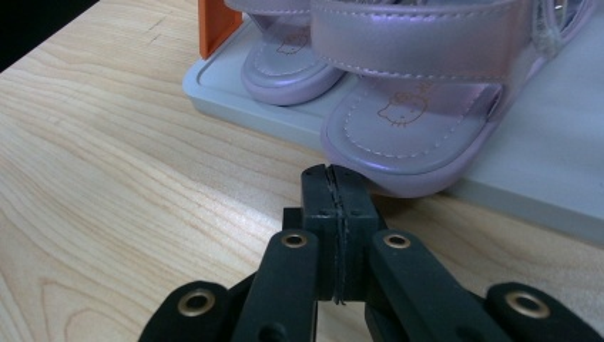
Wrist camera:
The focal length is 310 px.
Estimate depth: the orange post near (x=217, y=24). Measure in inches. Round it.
Approx. 8 inches
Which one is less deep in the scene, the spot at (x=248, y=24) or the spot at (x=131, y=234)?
The spot at (x=131, y=234)
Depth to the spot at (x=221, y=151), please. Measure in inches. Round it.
Approx. 6 inches
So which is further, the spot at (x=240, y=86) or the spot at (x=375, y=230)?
The spot at (x=240, y=86)
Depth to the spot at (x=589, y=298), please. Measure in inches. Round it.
Approx. 3 inches
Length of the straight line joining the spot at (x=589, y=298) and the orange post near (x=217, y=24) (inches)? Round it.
Approx. 8 inches
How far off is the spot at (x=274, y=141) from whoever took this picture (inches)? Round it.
Approx. 6 inches
